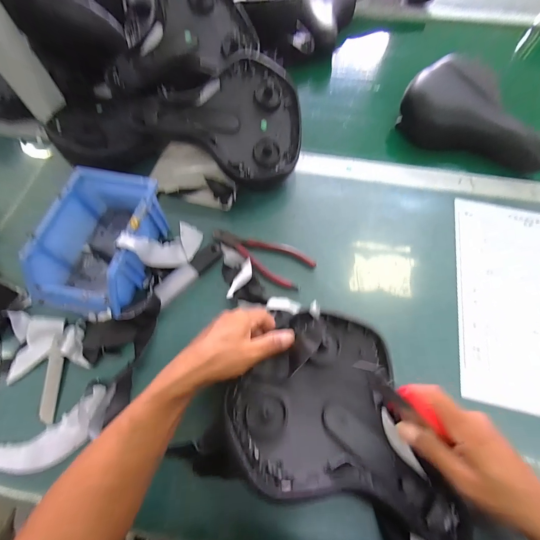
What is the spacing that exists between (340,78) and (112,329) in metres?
0.663

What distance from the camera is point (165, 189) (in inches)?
18.84

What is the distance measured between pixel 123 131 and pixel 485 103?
1.971 feet

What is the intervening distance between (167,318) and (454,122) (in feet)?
1.841

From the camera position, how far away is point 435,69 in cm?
50.4

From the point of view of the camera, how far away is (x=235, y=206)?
472mm

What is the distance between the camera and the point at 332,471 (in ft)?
0.839

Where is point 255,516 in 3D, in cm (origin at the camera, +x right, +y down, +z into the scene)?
(-1.6, 25.6, 30.2)

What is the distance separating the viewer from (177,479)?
1.036 feet

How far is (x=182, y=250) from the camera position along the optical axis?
42.1 cm

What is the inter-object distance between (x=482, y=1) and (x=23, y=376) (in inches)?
50.26

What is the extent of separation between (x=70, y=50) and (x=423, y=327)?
2.297 ft

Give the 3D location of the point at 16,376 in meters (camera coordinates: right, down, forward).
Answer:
(-0.310, 0.130, 0.356)

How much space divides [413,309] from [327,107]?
0.442 metres

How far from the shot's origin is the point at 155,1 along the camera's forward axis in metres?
0.446

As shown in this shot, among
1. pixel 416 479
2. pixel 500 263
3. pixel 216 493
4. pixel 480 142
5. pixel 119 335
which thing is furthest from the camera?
pixel 480 142

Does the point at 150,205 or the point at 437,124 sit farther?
the point at 437,124

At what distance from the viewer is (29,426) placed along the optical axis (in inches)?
13.15

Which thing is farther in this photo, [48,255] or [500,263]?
[500,263]

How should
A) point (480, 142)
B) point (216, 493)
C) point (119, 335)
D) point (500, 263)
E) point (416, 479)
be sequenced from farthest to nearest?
point (480, 142)
point (500, 263)
point (119, 335)
point (216, 493)
point (416, 479)

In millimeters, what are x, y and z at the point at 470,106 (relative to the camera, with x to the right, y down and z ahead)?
(337, -275, 489)

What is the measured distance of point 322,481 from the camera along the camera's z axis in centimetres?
25.3

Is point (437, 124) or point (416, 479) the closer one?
point (416, 479)
